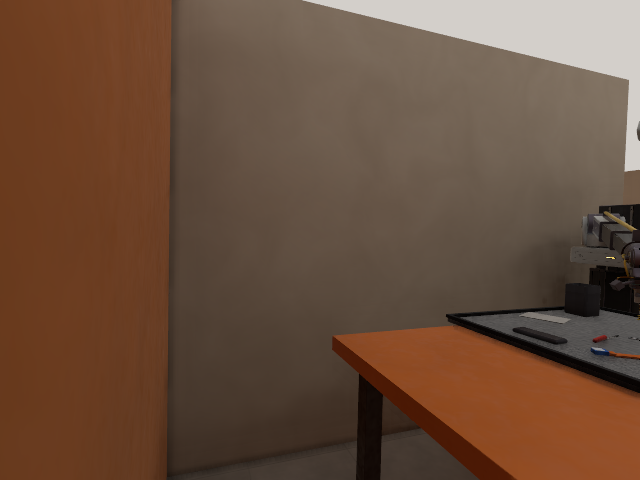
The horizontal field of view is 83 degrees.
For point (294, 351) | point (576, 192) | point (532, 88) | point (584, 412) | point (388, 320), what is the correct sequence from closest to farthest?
1. point (584, 412)
2. point (294, 351)
3. point (388, 320)
4. point (532, 88)
5. point (576, 192)

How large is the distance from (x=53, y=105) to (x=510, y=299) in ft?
8.035

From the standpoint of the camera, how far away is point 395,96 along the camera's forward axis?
1912mm

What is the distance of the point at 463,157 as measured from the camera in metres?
2.074

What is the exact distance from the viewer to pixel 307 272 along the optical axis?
5.857ft

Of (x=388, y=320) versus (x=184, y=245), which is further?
(x=388, y=320)

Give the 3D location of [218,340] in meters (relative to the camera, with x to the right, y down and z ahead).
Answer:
(-0.463, 0.459, 1.654)

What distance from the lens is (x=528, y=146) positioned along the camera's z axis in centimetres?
223.5

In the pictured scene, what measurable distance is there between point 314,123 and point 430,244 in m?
0.911

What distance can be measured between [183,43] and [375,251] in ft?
4.295

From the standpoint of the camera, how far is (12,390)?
19.3cm

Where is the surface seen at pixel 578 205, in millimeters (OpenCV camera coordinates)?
(1713, -229, 2401)

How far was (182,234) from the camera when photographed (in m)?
1.585

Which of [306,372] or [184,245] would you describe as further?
[306,372]

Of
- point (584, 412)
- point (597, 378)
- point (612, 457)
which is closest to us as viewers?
point (612, 457)

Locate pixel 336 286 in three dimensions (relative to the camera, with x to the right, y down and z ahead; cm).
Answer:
(8.4, 23.6, 184.0)

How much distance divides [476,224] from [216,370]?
1620mm

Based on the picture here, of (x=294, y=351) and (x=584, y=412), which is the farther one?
(x=294, y=351)

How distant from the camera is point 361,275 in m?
1.885

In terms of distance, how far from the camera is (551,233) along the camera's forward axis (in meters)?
2.329

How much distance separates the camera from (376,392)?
1.163 meters

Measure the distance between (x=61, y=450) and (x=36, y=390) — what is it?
8.0 centimetres

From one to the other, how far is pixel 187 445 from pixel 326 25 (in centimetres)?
207.2
